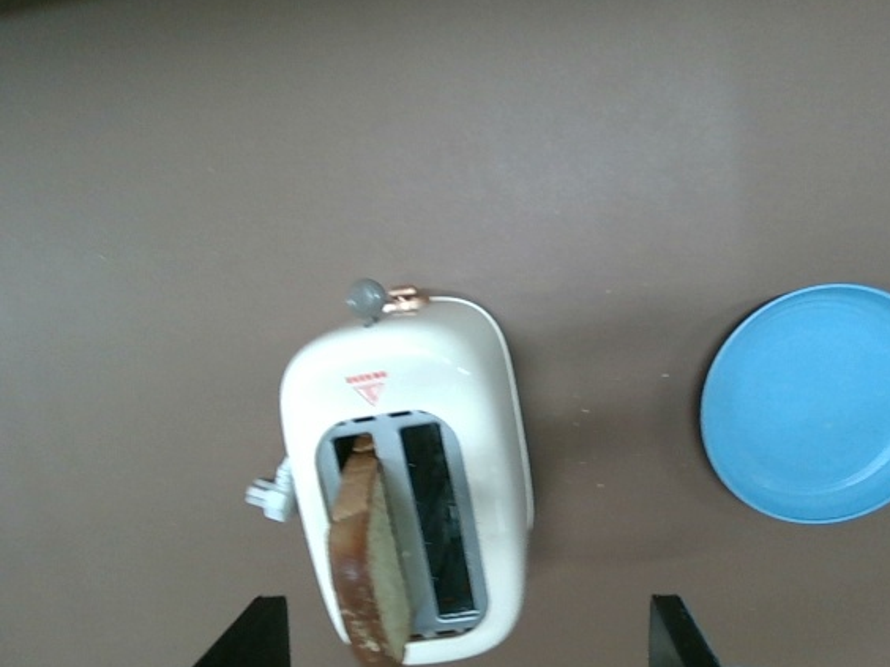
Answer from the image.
Estimate how much forward motion is left before the fingertips come level with the toaster at pixel (482, 388). In millimeters, please. Number only.
Answer:
203
Hey, is the hand aimed at the toaster at pixel (482, 388) to within about 20 mm?
Answer:
no
